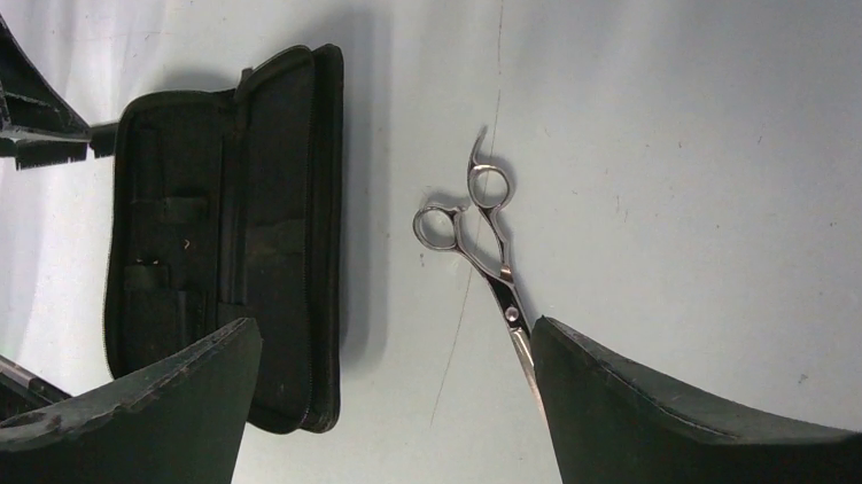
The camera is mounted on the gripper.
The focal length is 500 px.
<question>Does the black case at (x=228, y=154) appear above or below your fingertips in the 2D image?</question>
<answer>above</answer>
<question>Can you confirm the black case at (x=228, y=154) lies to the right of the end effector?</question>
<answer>no</answer>
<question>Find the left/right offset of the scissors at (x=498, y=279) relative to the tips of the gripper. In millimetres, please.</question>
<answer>right: 54 mm</answer>
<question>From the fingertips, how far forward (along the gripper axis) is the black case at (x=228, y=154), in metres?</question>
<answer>0.191 m</answer>
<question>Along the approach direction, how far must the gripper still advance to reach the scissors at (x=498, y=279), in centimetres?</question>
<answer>7.9 cm</answer>
